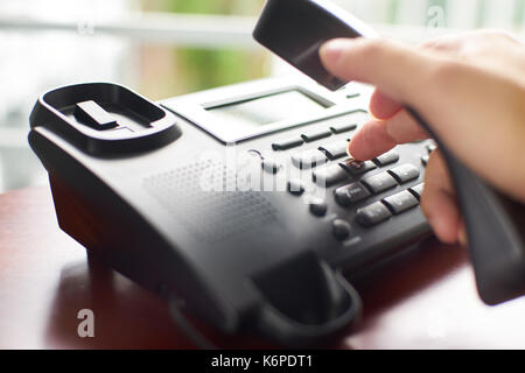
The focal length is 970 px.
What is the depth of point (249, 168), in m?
0.393
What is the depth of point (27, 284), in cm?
39.3
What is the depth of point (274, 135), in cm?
42.1
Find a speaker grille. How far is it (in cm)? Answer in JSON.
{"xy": [210, 201], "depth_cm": 36.8}
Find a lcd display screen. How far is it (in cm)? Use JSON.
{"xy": [265, 111], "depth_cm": 45.0}
